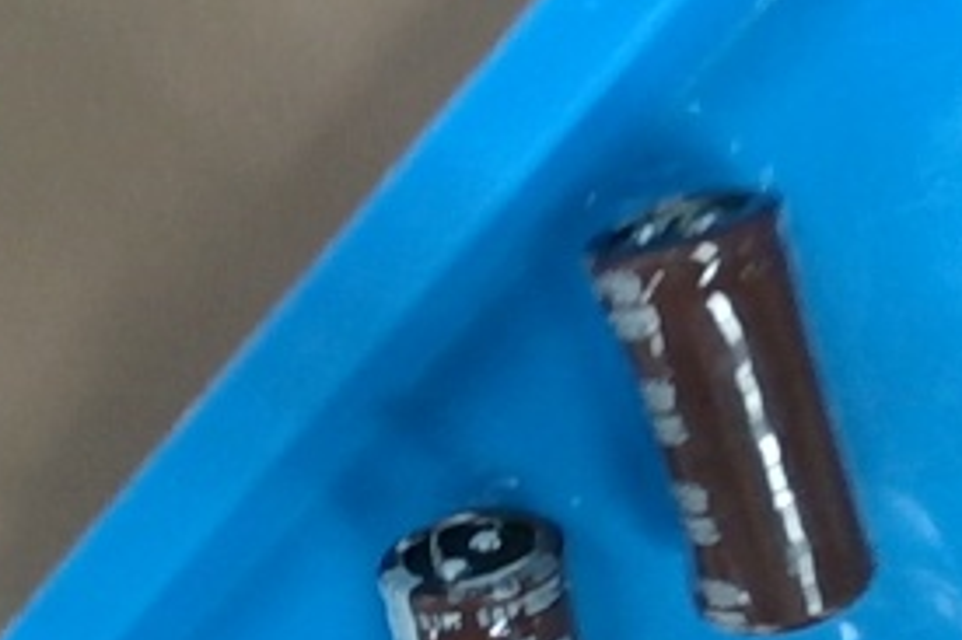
> From the viewpoint of someone looking out from the camera, is the dark maroon capacitor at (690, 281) on their right or left?
Right.
> If the two vertical halves of the frame changed places, would the dark maroon capacitor be found to the left of the centre line?
Yes.
